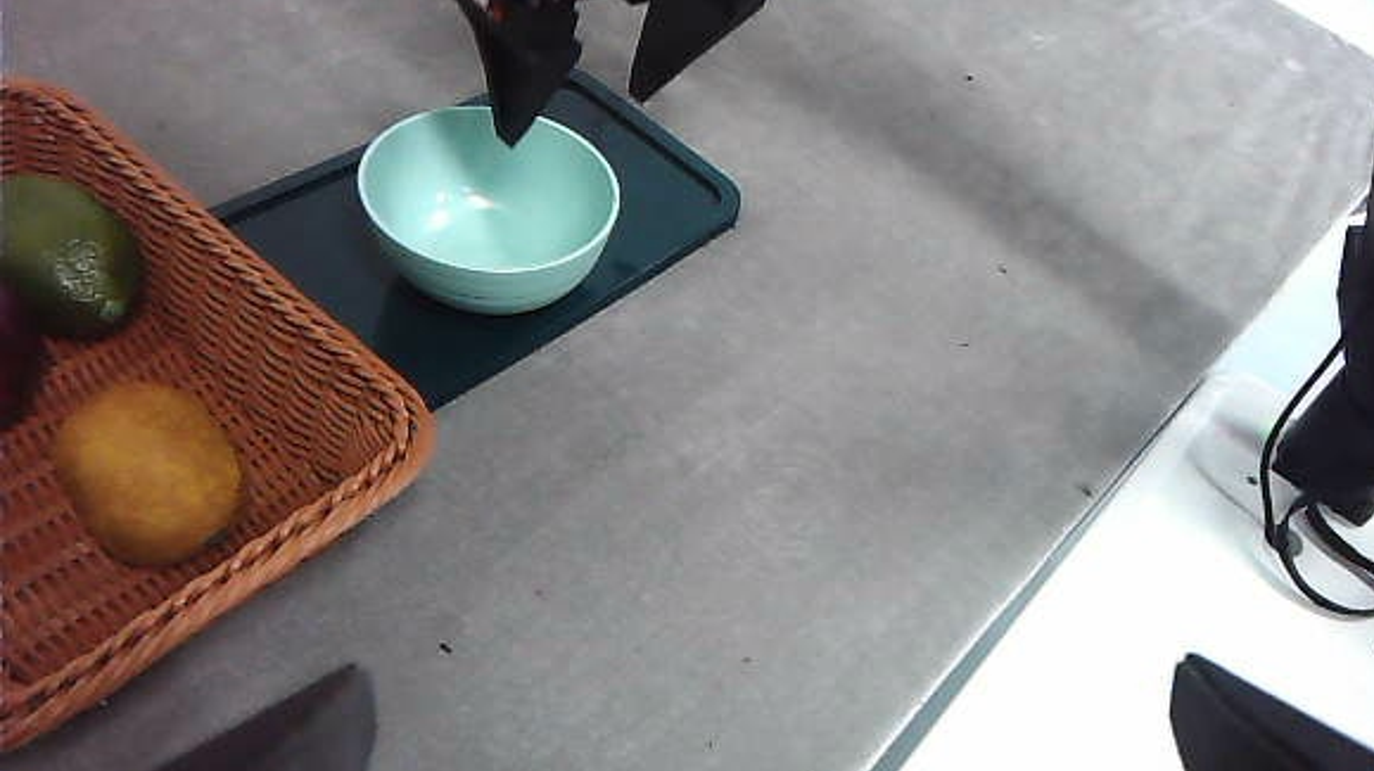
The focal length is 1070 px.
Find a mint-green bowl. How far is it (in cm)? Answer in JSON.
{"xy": [492, 228], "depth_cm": 57.1}
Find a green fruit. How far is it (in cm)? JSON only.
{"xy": [72, 257], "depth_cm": 43.9}
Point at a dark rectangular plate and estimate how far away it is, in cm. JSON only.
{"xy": [302, 221], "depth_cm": 55.3}
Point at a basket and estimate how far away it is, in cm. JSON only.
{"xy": [328, 430], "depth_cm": 44.5}
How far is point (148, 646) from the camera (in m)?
0.35
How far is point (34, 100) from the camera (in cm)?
48.3
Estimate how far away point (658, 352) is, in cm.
55.1
